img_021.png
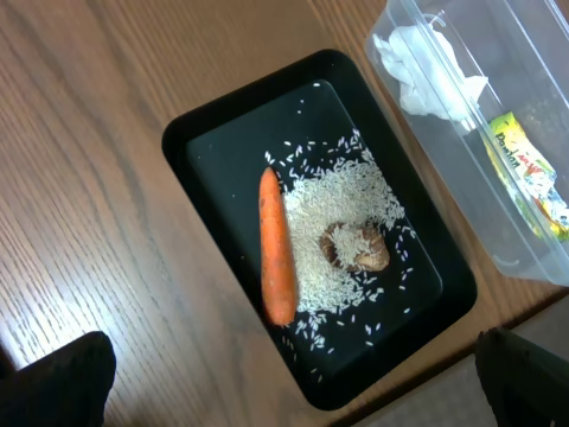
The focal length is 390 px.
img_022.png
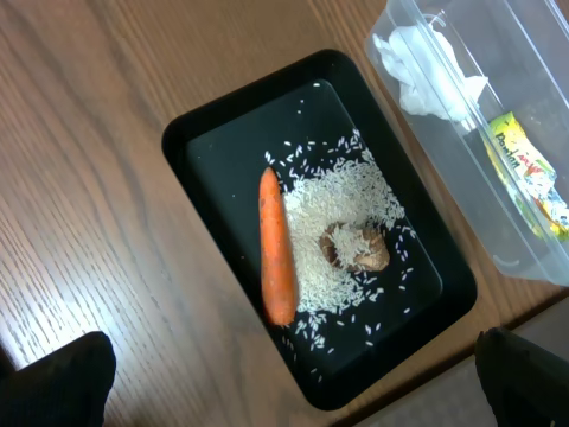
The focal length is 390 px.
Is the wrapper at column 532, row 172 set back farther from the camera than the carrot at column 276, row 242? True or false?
true
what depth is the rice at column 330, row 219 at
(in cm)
Somewhere near 36.3 cm.
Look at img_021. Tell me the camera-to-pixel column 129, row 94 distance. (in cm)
34.3 cm or so.
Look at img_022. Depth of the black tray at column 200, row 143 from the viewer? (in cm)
34.9 cm from the camera.
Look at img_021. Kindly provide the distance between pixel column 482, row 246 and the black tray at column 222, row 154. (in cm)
About 28.2 cm apart.
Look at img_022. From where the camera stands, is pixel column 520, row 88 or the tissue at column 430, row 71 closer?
The tissue at column 430, row 71 sits closer.
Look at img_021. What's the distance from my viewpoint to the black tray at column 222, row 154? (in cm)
Maybe 35.2 cm.
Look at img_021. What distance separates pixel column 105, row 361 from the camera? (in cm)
Its depth is about 9.4 cm.
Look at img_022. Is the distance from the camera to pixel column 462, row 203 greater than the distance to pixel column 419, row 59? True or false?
true
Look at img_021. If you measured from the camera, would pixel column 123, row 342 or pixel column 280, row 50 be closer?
pixel column 123, row 342
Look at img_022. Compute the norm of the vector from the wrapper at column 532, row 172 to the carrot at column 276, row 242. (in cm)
Looks like 28.3 cm.
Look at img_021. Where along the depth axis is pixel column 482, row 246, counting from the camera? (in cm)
I'd estimate 39.8 cm.
